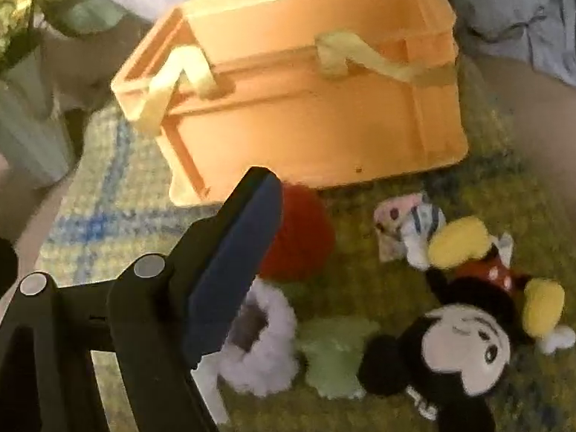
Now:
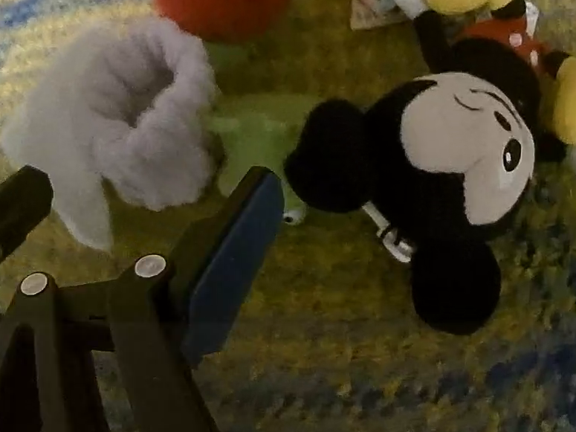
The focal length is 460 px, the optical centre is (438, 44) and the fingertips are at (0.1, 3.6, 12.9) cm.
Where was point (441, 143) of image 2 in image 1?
[446, 355]
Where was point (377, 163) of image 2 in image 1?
[409, 367]
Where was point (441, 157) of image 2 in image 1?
[447, 362]
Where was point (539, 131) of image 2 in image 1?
[513, 330]
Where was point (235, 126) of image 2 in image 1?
[315, 348]
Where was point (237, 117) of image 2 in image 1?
[315, 342]
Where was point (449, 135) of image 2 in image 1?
[450, 350]
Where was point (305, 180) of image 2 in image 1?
[365, 377]
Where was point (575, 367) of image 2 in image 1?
out of view
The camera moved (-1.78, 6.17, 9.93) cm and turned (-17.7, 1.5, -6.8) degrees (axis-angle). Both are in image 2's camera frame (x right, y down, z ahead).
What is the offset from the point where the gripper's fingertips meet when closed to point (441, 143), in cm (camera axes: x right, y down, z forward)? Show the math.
Match in image 1: (446, 355)
Lens distortion: too large to triangulate
Depth by eye ≈ 13.5 cm
Right of the camera = (x − centre x) × depth / focal length = (441 − 438) × 13.5 / 460 = 0.1 cm
Down from the camera = (y − centre y) × depth / focal length = (143 − 44) × 13.5 / 460 = 2.9 cm
Offset = (right, down, depth) − fingertips = (0.1, 2.9, 13.5) − (0.1, 3.6, 12.9) = (0.0, -0.7, 0.6) cm
Between the fingers? maybe
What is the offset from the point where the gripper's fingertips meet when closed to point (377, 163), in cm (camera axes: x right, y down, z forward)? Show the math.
Match in image 1: (409, 367)
Lens distortion: too large to triangulate
Depth by eye ≈ 13.4 cm
Right of the camera = (x − centre x) × depth / focal length = (377 − 438) × 13.4 / 460 = -1.8 cm
Down from the camera = (y − centre y) × depth / focal length = (163 − 44) × 13.4 / 460 = 3.5 cm
Offset = (right, down, depth) − fingertips = (-1.8, 3.5, 13.4) − (0.1, 3.6, 12.9) = (-1.9, -0.1, 0.5) cm
Between the fingers? yes
